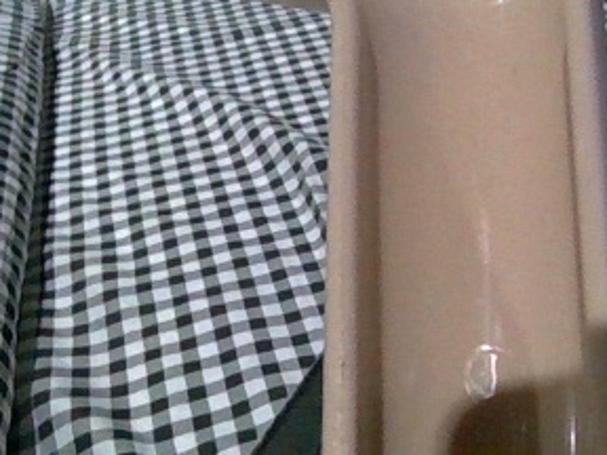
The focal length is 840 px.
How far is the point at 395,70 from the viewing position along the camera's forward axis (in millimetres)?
94

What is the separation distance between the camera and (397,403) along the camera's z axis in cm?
8.0

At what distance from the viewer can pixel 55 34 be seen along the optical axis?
96.4cm

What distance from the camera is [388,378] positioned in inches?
3.19

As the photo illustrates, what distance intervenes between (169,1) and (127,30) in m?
0.081

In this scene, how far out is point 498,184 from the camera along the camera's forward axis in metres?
0.088

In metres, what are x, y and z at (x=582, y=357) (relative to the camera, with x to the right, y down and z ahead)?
(0.025, 0.012, 0.075)

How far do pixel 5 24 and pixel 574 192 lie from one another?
856mm

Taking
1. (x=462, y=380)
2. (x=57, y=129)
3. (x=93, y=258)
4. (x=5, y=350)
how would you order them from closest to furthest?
(x=462, y=380) → (x=5, y=350) → (x=93, y=258) → (x=57, y=129)

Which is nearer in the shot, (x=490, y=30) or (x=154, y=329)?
(x=490, y=30)

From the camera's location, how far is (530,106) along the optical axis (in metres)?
0.089

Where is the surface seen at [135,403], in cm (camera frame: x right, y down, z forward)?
(-9.3, 9.9, 48.8)

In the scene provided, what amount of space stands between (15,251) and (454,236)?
511mm

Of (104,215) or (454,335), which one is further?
(104,215)

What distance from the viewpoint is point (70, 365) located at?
1.694 ft

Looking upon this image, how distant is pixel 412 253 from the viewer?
0.282 ft

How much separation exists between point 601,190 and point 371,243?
23mm

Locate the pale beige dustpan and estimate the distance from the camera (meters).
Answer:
(477, 314), 0.083 meters
